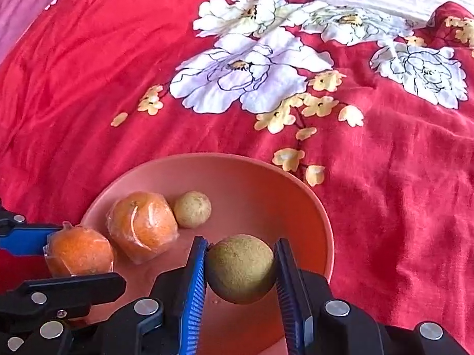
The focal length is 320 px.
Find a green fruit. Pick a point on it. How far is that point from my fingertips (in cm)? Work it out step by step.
Where the fingertips would meet: at (243, 256), depth ~ 12.9 cm
Green fruit: at (239, 264), depth ~ 10.6 cm
Forward = object depth - fingertip depth = 10.6 - 12.9 = -2.3 cm
Right of the fingertips ~ -0.1 cm
Down from the fingertips ~ -0.4 cm
Total distance = sqrt(forward**2 + right**2 + down**2) = sqrt((-2.3)**2 + (-0.1)**2 + (-0.4)**2) = 2.3 cm
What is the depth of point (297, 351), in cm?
6.9
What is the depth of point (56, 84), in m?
0.32
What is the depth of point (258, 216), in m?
0.19
